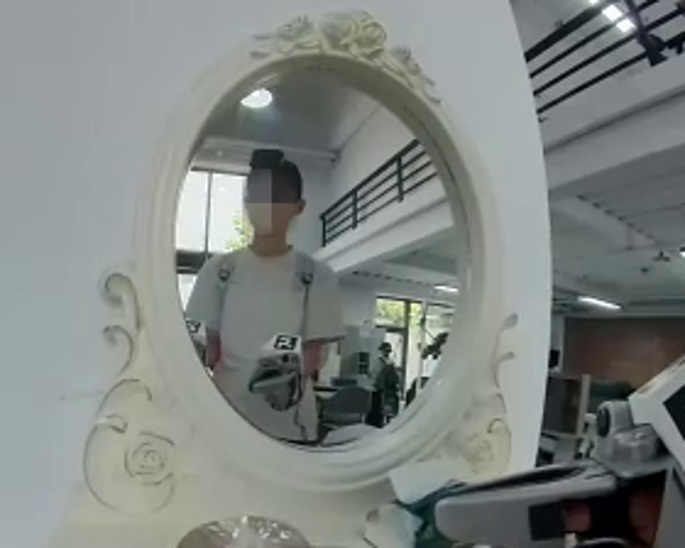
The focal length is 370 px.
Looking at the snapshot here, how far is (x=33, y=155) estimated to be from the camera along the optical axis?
369 mm

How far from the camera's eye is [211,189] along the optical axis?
47.5 centimetres

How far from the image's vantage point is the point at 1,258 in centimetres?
33.2

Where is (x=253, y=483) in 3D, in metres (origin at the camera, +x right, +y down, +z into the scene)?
(-0.102, 0.260, 0.402)

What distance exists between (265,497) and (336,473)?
3.92 inches

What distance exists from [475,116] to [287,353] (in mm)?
545

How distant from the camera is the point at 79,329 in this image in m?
0.35

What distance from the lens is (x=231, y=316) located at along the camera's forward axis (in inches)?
17.99

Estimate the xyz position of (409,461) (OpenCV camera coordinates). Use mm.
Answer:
(106, 257, 489)

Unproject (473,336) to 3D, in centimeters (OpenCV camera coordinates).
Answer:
(20.5, 9.0, 58.3)

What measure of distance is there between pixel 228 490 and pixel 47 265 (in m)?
0.36

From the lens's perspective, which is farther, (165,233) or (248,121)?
(248,121)

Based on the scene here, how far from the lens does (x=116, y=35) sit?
439 millimetres

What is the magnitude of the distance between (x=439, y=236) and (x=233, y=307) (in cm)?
35.2

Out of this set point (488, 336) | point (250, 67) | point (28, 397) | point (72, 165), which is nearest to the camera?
point (28, 397)

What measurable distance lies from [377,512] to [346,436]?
0.12m

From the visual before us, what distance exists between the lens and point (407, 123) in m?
0.64

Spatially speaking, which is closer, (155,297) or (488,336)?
(155,297)

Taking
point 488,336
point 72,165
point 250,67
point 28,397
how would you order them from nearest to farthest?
1. point 28,397
2. point 72,165
3. point 250,67
4. point 488,336

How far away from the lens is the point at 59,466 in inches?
12.39

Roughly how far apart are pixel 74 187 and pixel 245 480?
0.43 meters

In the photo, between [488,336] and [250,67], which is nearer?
[250,67]

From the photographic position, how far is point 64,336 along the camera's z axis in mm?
346
